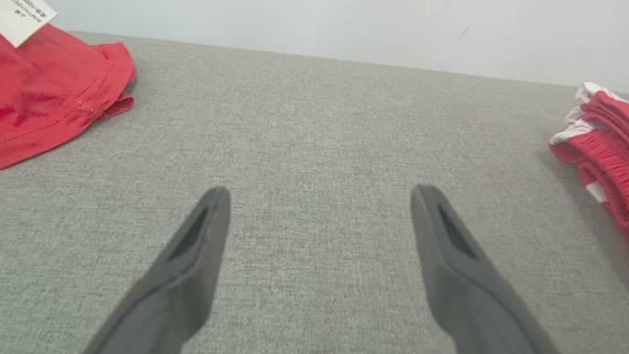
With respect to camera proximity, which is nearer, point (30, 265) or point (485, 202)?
point (30, 265)

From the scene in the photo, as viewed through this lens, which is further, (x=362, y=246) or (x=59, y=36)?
(x=59, y=36)

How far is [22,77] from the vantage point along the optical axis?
0.24 meters

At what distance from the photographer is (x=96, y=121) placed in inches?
10.93

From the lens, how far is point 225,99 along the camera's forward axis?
318mm

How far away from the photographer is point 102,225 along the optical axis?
0.21 metres

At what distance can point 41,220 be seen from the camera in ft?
0.68

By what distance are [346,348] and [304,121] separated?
0.17 meters

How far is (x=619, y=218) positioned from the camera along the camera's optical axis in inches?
9.52

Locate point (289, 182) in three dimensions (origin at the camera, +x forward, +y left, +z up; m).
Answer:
(0.248, 0.014, -0.003)

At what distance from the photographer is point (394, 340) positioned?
18.2cm

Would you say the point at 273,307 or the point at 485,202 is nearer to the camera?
the point at 273,307

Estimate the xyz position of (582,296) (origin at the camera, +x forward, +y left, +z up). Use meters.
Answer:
(0.212, -0.132, -0.059)

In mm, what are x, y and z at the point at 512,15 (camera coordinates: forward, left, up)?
(589, -266, 216)

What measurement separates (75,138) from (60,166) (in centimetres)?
2.8

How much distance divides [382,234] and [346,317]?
0.176 ft

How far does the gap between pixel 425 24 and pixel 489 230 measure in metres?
0.43

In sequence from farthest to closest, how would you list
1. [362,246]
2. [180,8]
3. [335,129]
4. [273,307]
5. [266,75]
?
[180,8] → [266,75] → [335,129] → [362,246] → [273,307]

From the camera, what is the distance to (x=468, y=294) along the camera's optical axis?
0.08 metres

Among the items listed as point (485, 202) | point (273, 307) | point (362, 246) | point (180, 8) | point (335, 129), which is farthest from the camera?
point (180, 8)

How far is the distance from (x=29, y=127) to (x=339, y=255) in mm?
190

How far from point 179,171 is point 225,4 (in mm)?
389

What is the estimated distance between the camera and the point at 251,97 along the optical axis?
1.075 ft
